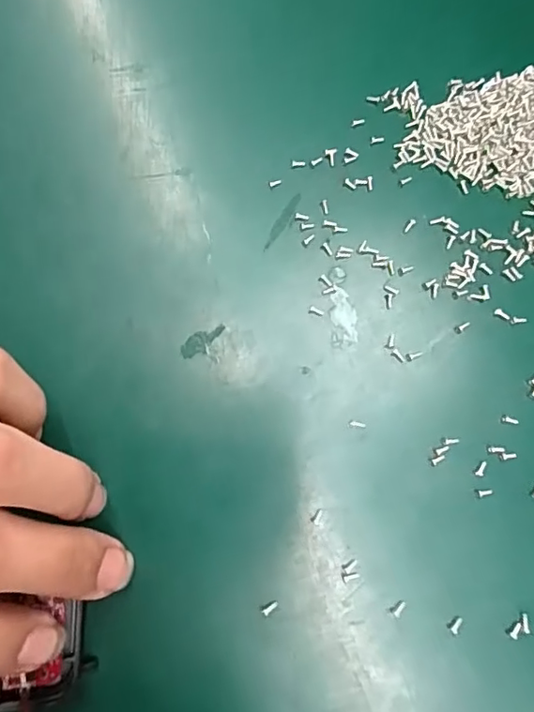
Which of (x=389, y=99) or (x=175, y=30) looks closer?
(x=389, y=99)

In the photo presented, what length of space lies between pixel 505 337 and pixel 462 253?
28mm

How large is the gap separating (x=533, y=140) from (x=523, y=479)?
0.10 metres

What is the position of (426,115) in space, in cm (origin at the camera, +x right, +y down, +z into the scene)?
(5.2, -7.9, 17.5)

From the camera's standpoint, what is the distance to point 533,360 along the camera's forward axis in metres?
0.17

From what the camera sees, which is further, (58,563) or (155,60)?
(155,60)

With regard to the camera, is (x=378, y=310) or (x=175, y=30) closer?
(x=378, y=310)

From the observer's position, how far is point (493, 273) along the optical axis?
172 mm

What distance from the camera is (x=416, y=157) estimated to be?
17.5cm

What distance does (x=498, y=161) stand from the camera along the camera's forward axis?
0.17 m

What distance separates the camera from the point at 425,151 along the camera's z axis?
0.17 m

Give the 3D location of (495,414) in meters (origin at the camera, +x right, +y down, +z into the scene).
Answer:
(0.065, 0.015, 0.167)

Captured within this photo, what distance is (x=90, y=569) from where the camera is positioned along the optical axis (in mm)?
139

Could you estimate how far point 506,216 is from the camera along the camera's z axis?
17.4 centimetres

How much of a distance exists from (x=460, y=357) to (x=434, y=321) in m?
0.01

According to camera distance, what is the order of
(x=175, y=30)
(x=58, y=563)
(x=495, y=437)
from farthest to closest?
(x=175, y=30) → (x=495, y=437) → (x=58, y=563)

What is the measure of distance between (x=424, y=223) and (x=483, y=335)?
0.04m

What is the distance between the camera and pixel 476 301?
0.17 m

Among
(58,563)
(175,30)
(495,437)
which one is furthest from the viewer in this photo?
(175,30)

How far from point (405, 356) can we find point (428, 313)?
15mm

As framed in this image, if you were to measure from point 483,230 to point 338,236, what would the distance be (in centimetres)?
4.5

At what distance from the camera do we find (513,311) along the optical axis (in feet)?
0.56

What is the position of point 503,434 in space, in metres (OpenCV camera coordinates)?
(0.066, 0.021, 0.167)
